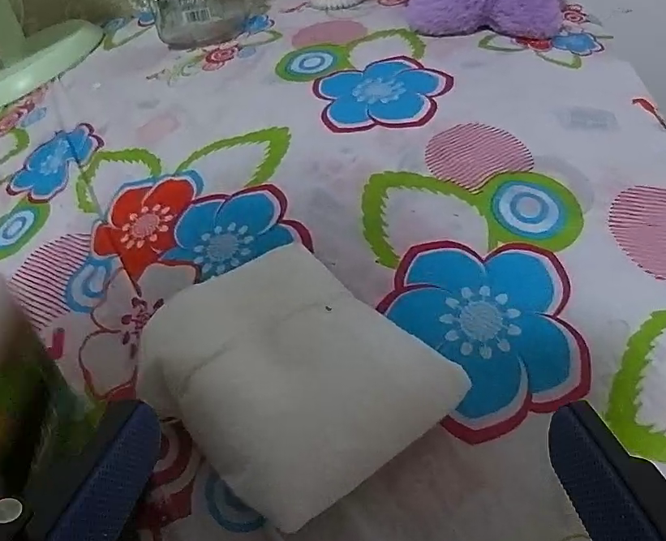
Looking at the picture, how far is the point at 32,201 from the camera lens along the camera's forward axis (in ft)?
0.88

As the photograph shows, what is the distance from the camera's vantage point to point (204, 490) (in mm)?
145

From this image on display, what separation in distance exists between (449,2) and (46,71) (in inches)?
14.72

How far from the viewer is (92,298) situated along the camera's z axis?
0.675ft

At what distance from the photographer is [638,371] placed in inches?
5.85

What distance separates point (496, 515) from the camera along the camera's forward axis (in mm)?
128

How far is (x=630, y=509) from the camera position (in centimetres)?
7.0

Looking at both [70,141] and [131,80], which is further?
[131,80]

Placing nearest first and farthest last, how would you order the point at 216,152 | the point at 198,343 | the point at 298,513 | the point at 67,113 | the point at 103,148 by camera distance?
the point at 298,513
the point at 198,343
the point at 216,152
the point at 103,148
the point at 67,113

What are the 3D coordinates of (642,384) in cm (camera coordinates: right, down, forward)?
(10.6, 3.9, 14.5)

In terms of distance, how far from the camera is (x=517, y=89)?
27.3cm

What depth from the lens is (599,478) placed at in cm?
8.4

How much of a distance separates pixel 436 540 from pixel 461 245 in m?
0.12

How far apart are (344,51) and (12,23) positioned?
1.207 ft

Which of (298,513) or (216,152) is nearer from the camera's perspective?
(298,513)

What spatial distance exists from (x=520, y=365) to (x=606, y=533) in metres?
0.08

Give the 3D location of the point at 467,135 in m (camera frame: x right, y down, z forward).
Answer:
(0.069, -0.070, 0.246)

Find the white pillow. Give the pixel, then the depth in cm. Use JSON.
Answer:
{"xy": [300, 375], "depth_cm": 14.1}
